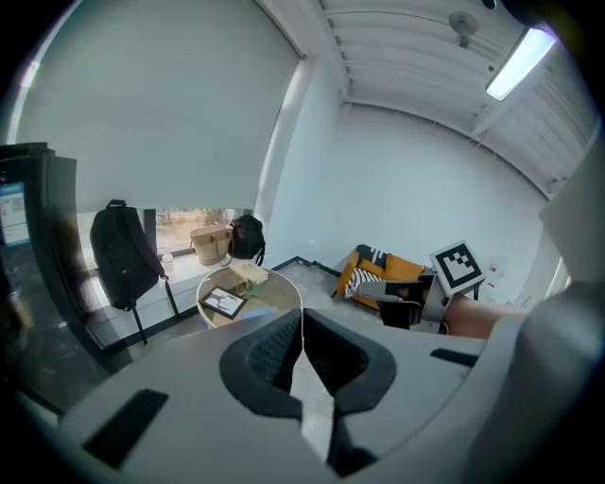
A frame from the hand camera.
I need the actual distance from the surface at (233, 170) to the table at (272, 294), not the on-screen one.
1.01 m.
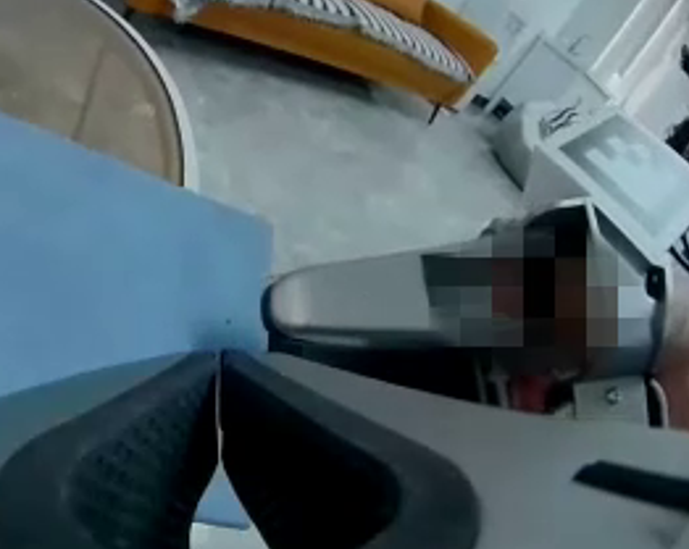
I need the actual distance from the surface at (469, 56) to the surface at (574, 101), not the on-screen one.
1.62 m.
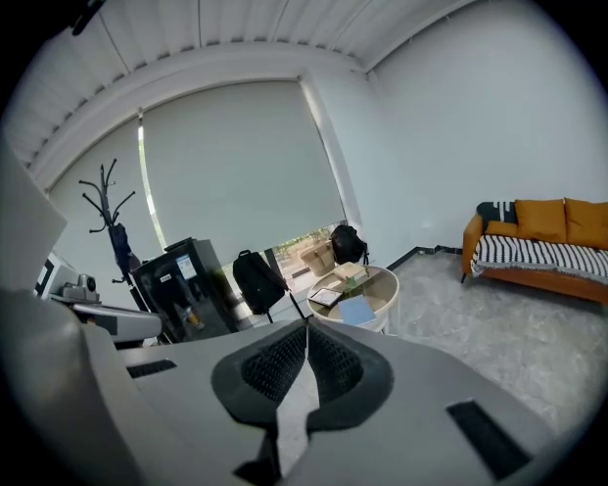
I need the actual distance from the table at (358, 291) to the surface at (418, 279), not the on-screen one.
1.05 m.
